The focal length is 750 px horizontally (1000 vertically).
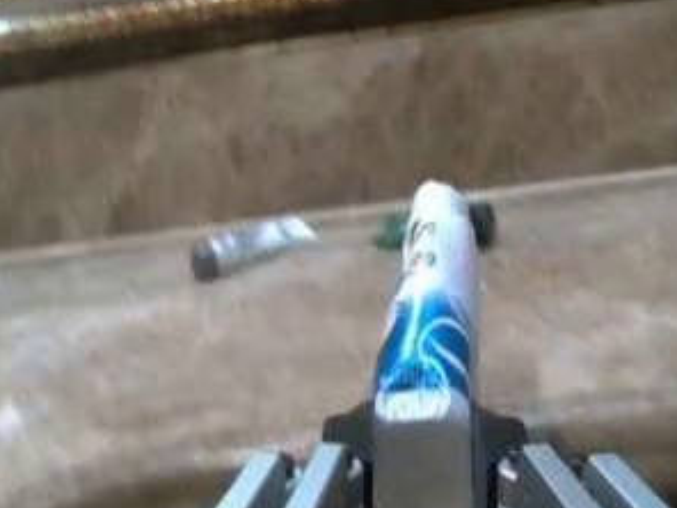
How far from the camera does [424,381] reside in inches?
8.28

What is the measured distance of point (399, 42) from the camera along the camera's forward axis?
0.703 metres

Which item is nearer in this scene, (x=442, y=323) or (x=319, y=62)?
(x=442, y=323)

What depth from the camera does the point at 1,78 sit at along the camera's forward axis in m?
0.757

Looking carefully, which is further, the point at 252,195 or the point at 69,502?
the point at 252,195

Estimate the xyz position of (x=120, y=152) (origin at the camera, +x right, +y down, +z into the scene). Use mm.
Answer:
(-217, -77, 756)

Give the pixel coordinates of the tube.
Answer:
(431, 296)

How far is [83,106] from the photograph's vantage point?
0.753 meters

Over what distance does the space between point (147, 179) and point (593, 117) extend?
0.439 metres

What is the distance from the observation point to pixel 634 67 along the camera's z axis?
676mm

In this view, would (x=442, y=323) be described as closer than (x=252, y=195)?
Yes

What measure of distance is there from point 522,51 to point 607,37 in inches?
3.10

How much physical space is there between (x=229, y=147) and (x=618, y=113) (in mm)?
376

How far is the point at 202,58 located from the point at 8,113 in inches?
8.08

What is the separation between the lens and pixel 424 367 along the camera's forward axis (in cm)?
21.6

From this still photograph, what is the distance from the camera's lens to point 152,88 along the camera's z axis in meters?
0.741

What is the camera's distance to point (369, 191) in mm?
730

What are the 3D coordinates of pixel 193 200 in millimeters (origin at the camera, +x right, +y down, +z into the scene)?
(-144, -41, 755)
